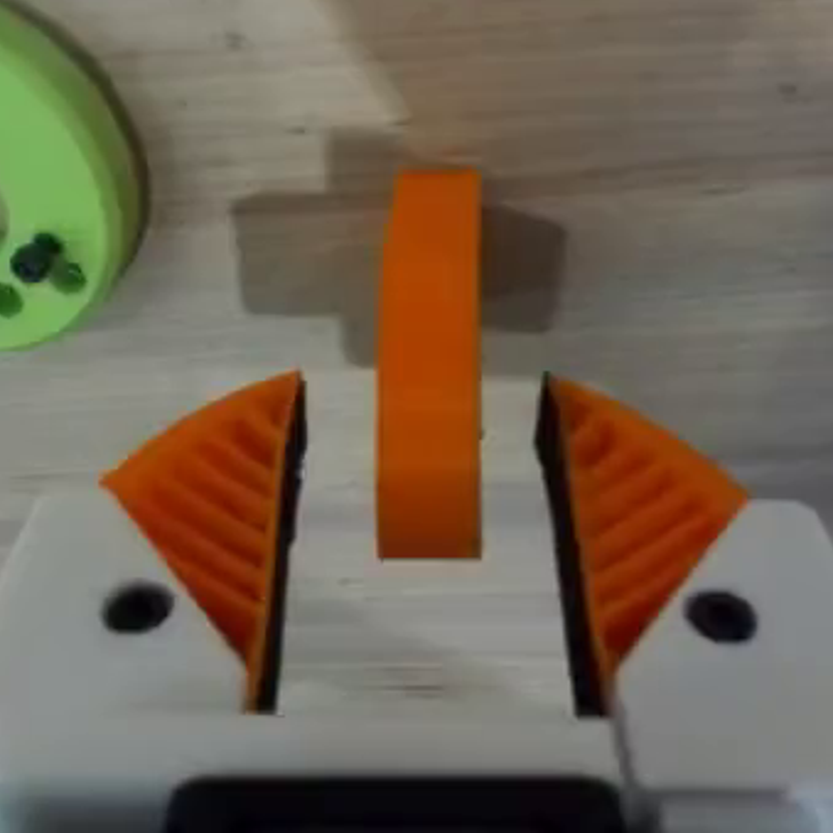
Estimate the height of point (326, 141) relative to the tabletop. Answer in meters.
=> 0.000m.
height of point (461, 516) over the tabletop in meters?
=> 0.087m.
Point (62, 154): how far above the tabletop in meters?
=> 0.021m.
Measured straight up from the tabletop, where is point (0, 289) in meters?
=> 0.015m.
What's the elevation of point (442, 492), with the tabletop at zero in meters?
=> 0.086m.
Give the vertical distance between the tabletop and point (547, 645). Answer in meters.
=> 0.000m.
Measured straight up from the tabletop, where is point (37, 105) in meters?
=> 0.021m.
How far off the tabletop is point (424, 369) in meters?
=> 0.071m.
